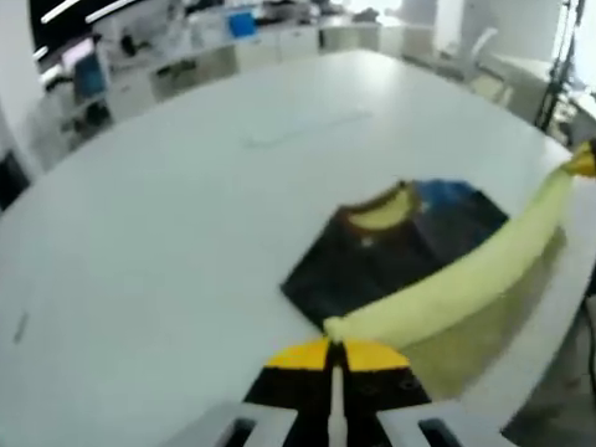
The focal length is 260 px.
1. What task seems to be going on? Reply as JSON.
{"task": "folding or spreading clothing"}
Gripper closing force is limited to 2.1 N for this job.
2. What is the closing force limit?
The gripper's closing force is limited to 2.1 N.
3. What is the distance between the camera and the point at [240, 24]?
Looks like 178.4 centimeters.
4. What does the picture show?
A gripper with black and yellow fingertips holds the edge of a pale yellow cloth beside a dark garment on a white table, with an office-like room behind.
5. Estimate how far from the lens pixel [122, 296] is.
Close to 30.4 centimeters.
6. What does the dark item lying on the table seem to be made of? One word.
Fabric
